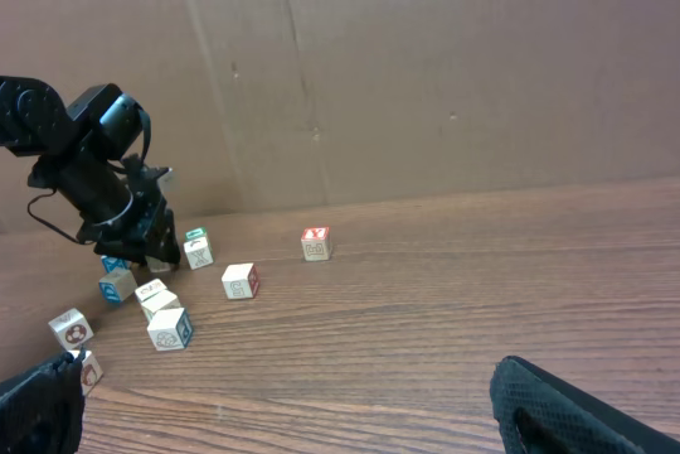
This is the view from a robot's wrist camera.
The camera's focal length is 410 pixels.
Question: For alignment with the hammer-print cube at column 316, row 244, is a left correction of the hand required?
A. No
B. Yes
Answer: A

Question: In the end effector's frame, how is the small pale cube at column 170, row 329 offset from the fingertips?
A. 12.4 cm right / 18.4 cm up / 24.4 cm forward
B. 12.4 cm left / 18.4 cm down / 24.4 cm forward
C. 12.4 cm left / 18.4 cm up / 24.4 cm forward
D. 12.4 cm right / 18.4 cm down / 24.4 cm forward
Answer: B

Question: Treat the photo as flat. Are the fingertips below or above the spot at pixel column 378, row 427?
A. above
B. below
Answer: A

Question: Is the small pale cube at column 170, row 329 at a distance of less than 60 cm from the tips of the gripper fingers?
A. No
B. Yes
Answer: B

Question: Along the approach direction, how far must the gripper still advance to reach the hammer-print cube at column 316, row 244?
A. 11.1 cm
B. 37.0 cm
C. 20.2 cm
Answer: B

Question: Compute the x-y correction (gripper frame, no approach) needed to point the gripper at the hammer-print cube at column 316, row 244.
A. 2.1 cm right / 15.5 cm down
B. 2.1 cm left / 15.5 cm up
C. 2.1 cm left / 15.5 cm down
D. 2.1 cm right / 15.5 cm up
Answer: A

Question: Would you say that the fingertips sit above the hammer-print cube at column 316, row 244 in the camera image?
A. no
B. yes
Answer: A

